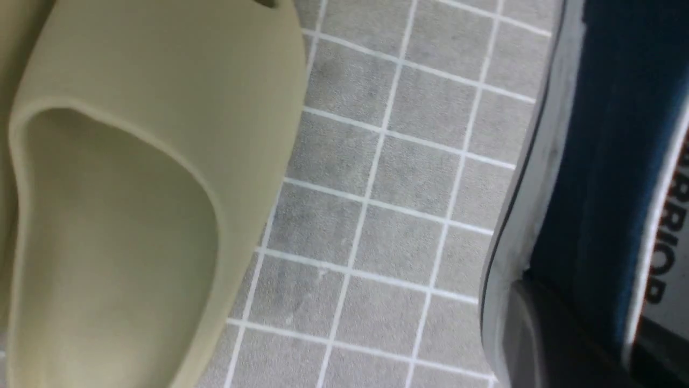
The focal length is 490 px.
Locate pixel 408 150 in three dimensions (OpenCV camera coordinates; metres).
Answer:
(0.037, -0.027, 0.280)

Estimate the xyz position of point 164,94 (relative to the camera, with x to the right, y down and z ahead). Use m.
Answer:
(-0.070, -0.040, 0.190)

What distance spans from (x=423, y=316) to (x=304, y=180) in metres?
0.104

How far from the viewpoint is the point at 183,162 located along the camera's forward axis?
18.9cm

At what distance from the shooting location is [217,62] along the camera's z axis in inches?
8.19

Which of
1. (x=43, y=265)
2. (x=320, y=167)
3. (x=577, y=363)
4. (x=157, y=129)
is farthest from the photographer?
(x=320, y=167)

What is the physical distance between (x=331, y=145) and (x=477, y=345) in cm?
14.4

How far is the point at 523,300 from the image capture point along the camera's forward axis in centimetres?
10.6

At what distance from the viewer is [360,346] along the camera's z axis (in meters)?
0.278

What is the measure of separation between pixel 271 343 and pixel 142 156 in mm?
121

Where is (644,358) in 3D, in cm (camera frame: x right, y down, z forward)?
(5.2, 2.8, 8.5)

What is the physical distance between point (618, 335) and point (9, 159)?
229 millimetres

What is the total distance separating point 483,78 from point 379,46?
64mm

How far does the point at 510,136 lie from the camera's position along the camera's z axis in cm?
28.7

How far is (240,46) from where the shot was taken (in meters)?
0.219

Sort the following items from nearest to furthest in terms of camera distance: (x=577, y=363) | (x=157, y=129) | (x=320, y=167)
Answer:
(x=577, y=363) < (x=157, y=129) < (x=320, y=167)

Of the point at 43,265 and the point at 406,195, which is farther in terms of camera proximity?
the point at 406,195

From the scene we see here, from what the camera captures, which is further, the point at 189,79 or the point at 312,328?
the point at 312,328

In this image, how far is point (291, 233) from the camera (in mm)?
272

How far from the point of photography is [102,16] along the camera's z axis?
195 mm

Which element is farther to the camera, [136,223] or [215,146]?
[136,223]

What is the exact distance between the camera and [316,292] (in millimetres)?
274
